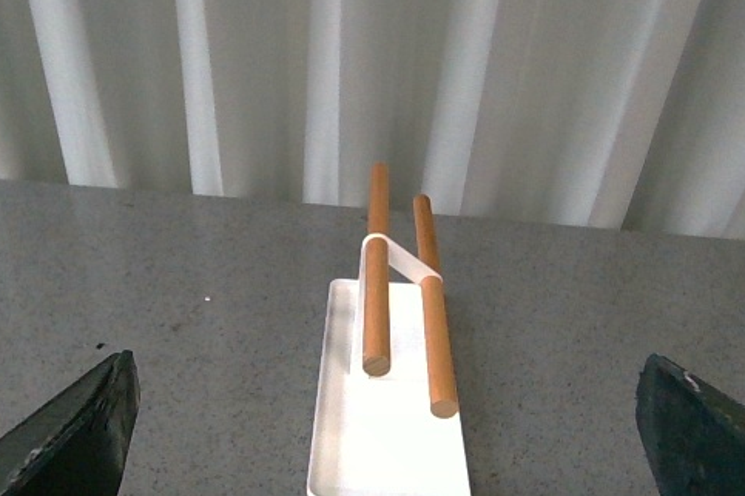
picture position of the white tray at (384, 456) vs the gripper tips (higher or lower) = lower
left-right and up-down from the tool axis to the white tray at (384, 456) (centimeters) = right by 3, down by 27
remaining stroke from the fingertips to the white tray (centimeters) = 22
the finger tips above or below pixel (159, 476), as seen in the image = above
